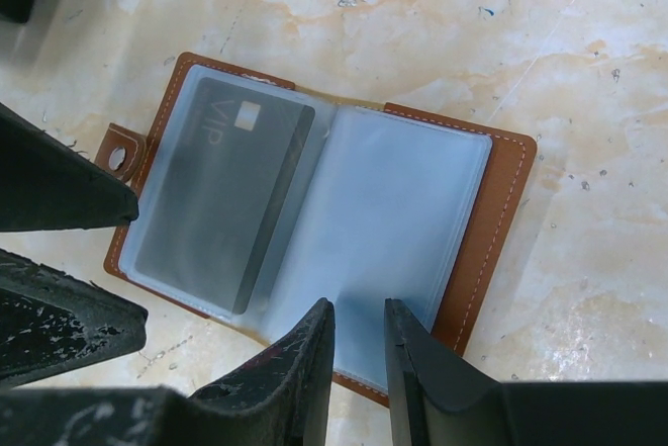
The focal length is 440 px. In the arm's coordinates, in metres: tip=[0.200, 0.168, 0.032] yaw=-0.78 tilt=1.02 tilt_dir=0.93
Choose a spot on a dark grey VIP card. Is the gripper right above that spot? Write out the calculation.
Dark grey VIP card: at (245, 130)
Where the gripper would land: (367, 306)
Offset right in the picture ≈ -0.052 m
Offset up in the picture ≈ 0.070 m
Picture right, in the arm's axes = (cos(yaw), sin(yaw)) = (cos(-0.78), sin(-0.78)) = (0.711, -0.703)
Picture up, in the arm's axes = (-sin(yaw), cos(yaw)) = (0.703, 0.711)
Move = offset right × picture right + offset up × picture up = -0.052 × (0.711, -0.703) + 0.070 × (0.703, 0.711) = (0.012, 0.086) m
New position = tip + move = (0.200, 0.168) + (0.012, 0.086) = (0.212, 0.254) m
Length of the move = √(0.012² + 0.086²) = 0.087 m
Lined up (within 0.02 m)? 0.087 ≥ 0.02, so no
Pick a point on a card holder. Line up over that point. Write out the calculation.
Card holder: at (316, 197)
Where the gripper would land: (367, 306)
Offset right in the picture ≈ -0.020 m
Offset up in the picture ≈ 0.040 m
Picture right, in the arm's axes = (cos(yaw), sin(yaw)) = (cos(-0.78), sin(-0.78)) = (0.711, -0.703)
Picture up, in the arm's axes = (-sin(yaw), cos(yaw)) = (0.703, 0.711)
Move = offset right × picture right + offset up × picture up = -0.020 × (0.711, -0.703) + 0.040 × (0.703, 0.711) = (0.014, 0.042) m
New position = tip + move = (0.200, 0.168) + (0.014, 0.042) = (0.214, 0.210) m
Length of the move = √(0.014² + 0.042²) = 0.044 m
Lined up before moving (within 0.02 m)? 0.044 ≥ 0.02, so no
